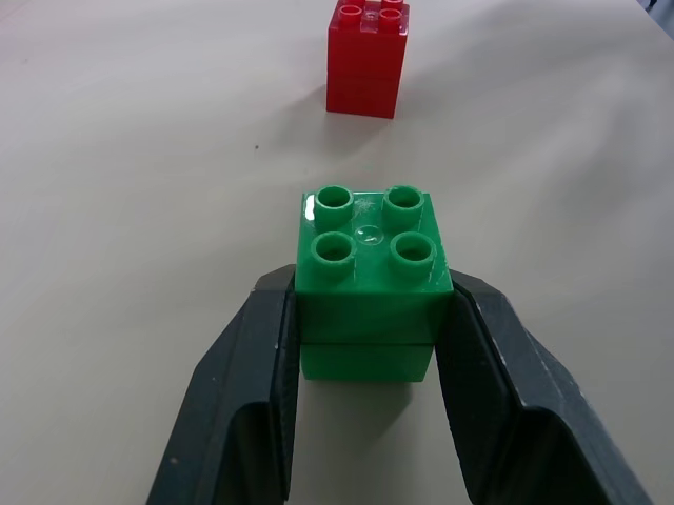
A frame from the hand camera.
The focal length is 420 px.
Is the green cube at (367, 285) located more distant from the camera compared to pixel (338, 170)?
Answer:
No
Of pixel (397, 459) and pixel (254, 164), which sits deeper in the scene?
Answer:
Pixel (254, 164)
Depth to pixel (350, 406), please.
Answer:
97 millimeters
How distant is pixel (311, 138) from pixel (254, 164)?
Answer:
30 millimeters
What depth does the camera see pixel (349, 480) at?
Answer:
87 millimeters
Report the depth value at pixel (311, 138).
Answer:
184 millimeters
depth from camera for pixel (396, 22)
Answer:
167 millimeters
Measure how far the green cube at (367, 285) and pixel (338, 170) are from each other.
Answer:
98 millimeters
